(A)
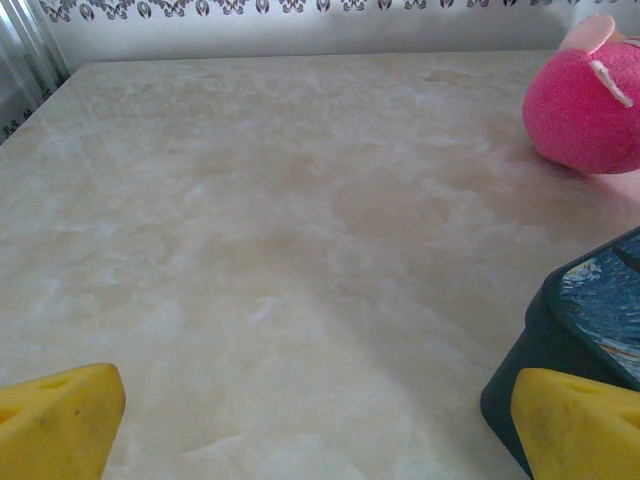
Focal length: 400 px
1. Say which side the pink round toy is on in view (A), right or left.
right
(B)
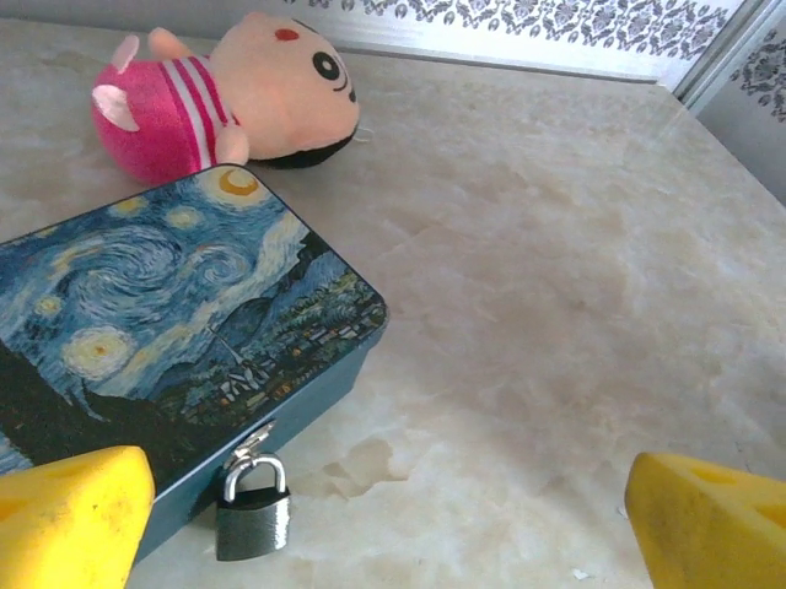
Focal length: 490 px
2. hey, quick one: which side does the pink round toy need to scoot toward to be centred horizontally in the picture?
right
